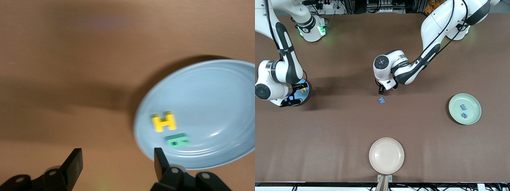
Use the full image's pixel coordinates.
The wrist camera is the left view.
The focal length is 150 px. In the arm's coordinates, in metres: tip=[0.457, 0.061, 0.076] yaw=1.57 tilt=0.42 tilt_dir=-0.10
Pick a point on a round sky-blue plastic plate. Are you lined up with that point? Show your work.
Round sky-blue plastic plate: pixel (223, 79)
Spot straight below the gripper: (122, 108)
Error right in the image ≈ 0.134 m
Error up in the image ≈ 0.050 m
Image right, in the arm's axes = (cos(yaw), sin(yaw)) = (cos(1.57), sin(1.57)) = (0.001, 1.000)
Image up, in the arm's axes = (-sin(yaw), cos(yaw)) = (-1.000, 0.001)
Move = error right · image right + error up · image up = 0.134 · (0.001, 1.000) + 0.050 · (-1.000, 0.001) = (-0.050, 0.134) m
Goal = tip + move = (0.457, 0.061) + (-0.050, 0.134) = (0.407, 0.195) m
Length of the move = √((-0.050)² + 0.134²) = 0.143 m
Lined up (within 0.02 m)? 0.143 ≥ 0.02, so no
